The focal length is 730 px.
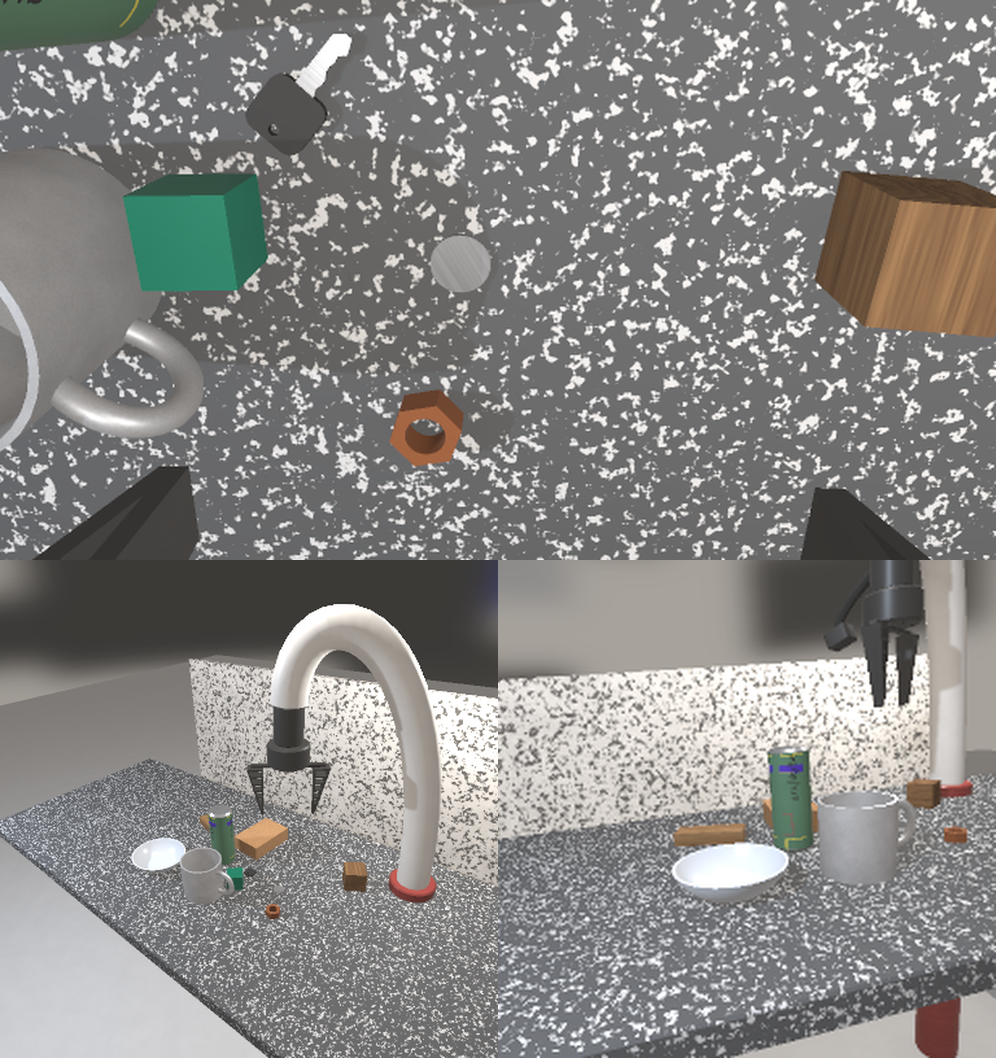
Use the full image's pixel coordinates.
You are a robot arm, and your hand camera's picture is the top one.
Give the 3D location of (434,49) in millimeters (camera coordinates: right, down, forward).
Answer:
(-22, -79, 251)

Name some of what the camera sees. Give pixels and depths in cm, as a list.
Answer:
- coin (460, 264): 27.7 cm
- nut (422, 443): 30.0 cm
- mug (60, 301): 21.7 cm
- block (197, 231): 24.1 cm
- key (295, 100): 25.5 cm

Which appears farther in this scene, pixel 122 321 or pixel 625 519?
pixel 625 519

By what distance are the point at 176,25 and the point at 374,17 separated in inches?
2.70

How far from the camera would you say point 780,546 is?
1.059 ft

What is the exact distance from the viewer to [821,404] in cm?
29.7

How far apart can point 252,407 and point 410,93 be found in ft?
0.477

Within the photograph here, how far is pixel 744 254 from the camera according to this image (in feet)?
0.904

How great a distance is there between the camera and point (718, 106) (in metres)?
0.257

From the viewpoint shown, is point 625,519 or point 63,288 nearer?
point 63,288

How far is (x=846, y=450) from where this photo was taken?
1.000 ft

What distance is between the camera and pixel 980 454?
304 millimetres

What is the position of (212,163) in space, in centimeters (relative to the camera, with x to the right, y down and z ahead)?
(-10.5, -4.3, 26.7)

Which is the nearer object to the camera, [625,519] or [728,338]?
[728,338]

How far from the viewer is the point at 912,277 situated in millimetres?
233

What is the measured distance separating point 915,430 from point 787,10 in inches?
6.98

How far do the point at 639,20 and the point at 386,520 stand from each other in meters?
0.229

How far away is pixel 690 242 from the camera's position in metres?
0.274
